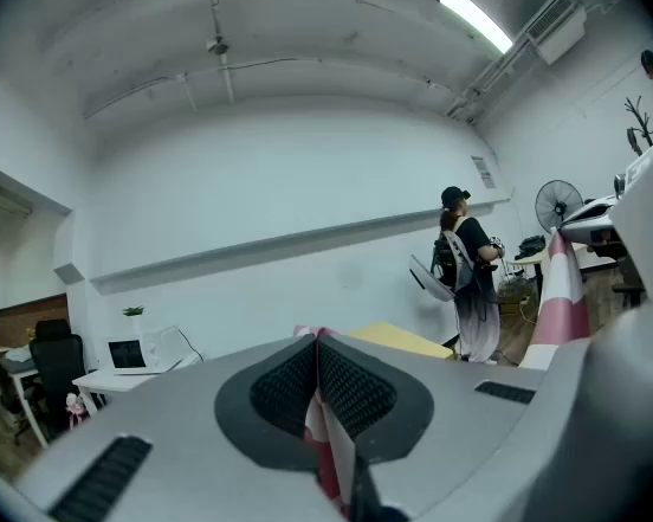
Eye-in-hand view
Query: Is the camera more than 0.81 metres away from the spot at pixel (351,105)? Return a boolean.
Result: True
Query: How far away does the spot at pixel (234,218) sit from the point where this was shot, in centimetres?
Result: 117.9 centimetres.
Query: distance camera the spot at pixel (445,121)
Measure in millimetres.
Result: 2024 millimetres.
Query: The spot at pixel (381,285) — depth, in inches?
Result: 60.7 inches.
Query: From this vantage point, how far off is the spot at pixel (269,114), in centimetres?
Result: 136.1 centimetres.
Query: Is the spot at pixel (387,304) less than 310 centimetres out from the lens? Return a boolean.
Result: True
